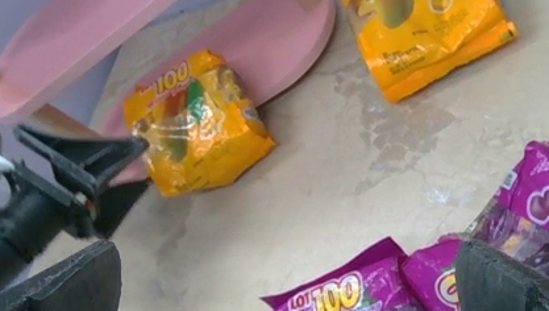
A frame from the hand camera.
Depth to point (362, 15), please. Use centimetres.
Approximately 56.6cm
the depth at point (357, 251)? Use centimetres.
Approximately 51.3cm
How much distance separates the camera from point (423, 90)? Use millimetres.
Approximately 558mm
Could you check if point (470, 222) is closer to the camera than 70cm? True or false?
True
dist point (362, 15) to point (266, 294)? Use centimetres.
Approximately 28.8cm
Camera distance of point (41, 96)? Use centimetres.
Approximately 61.7cm
